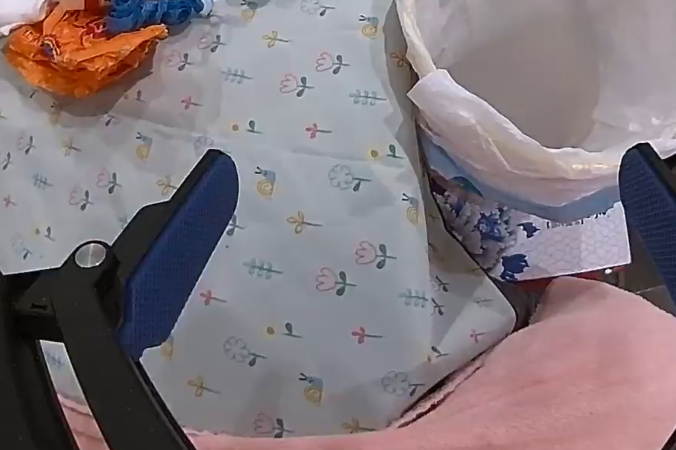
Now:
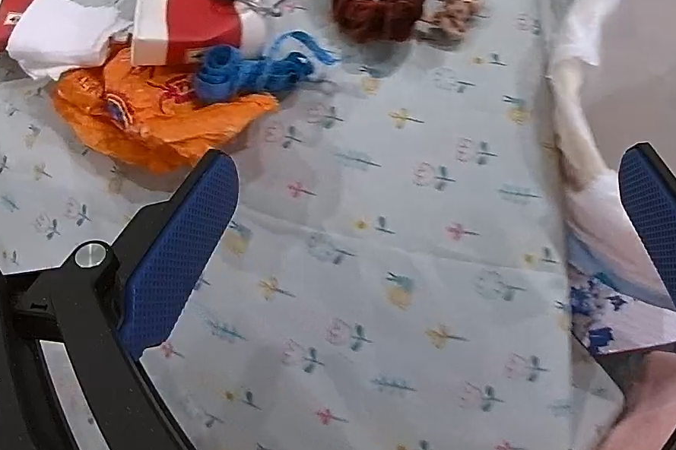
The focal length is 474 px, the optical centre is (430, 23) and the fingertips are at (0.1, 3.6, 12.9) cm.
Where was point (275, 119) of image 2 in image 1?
[174, 48]
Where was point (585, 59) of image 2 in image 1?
out of view
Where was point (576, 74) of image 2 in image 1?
out of view
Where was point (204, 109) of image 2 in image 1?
[113, 39]
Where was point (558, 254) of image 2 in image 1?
[405, 151]
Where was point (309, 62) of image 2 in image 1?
[198, 0]
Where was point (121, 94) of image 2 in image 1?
[53, 35]
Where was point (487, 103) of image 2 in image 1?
[345, 23]
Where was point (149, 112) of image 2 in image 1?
[72, 45]
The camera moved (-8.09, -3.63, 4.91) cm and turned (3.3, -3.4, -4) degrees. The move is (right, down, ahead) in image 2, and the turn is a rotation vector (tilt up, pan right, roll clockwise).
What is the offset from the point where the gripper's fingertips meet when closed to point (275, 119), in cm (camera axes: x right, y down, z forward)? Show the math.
Match in image 1: (174, 48)
Lens distortion: too large to triangulate
Depth by eye ≈ 28.9 cm
Right of the camera ≈ -10.0 cm
Down from the camera ≈ 6.2 cm
From the fingertips = (right, down, depth) − fingertips = (-10.0, 6.2, 28.9) − (0.1, 3.6, 12.9) = (-10.1, 2.6, 16.0) cm
Would closing now pinch that exact spot? no
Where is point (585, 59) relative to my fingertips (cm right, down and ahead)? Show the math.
Match in image 1: out of view, so can't triangulate
Depth by eye ≈ 29.0 cm
Right of the camera ≈ 9.8 cm
Down from the camera ≈ 2.3 cm
From the fingertips = (right, down, depth) − fingertips = (9.8, 2.3, 29.0) − (0.1, 3.6, 12.9) = (9.7, -1.3, 16.1) cm
Would closing now pinch that exact spot? no
